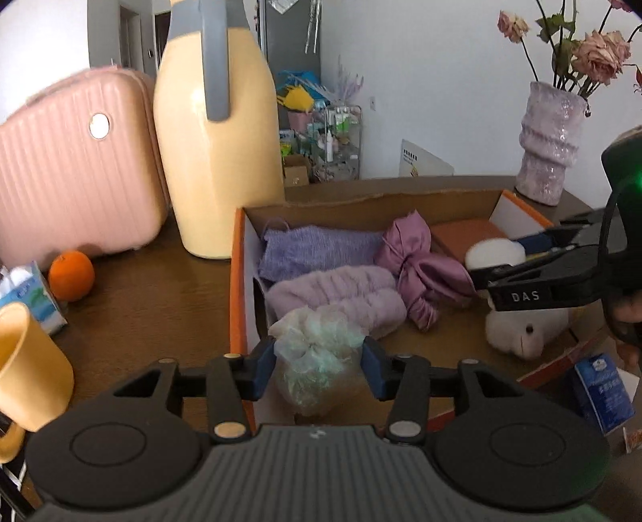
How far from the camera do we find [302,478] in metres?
0.045

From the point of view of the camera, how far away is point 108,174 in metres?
0.261

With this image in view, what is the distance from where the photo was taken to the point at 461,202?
31.8cm

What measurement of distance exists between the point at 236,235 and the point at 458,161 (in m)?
1.042

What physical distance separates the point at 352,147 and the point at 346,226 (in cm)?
173.8

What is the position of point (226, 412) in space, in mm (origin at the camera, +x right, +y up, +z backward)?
(-23, -36, -66)

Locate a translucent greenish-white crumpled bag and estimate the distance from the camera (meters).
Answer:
(316,361), 0.133 meters

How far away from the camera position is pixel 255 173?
284 mm

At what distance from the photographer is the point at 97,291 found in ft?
0.921

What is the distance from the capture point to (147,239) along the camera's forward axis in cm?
32.9

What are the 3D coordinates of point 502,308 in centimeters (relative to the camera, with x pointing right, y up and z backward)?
(11.9, -2.5, -16.9)

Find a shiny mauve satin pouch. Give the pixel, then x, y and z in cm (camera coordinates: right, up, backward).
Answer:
[417,269], at (8.1, 0.0, -24.1)

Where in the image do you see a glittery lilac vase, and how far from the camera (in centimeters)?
[550,145], 38.8 centimeters

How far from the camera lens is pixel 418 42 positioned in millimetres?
986

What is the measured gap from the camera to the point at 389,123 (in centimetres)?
143.2

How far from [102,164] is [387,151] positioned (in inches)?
59.00

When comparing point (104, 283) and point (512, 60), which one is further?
point (512, 60)

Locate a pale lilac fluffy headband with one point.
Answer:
[341, 299]

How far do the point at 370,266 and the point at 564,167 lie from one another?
0.491 metres

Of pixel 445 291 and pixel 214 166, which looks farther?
pixel 214 166

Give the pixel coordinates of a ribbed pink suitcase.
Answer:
(68, 180)

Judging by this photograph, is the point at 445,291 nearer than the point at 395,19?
Yes

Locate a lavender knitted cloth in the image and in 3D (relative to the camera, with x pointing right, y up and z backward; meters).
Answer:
[316,249], at (-0.003, 0.017, -0.261)
